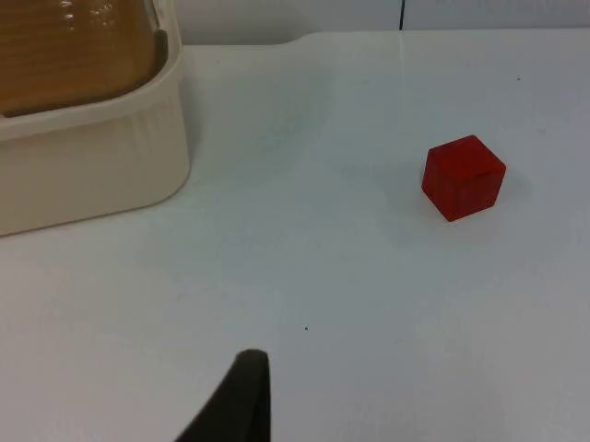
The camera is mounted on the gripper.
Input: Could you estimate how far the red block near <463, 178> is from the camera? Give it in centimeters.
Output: approximately 49.1 centimeters
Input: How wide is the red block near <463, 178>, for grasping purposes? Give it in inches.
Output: approximately 3.0 inches
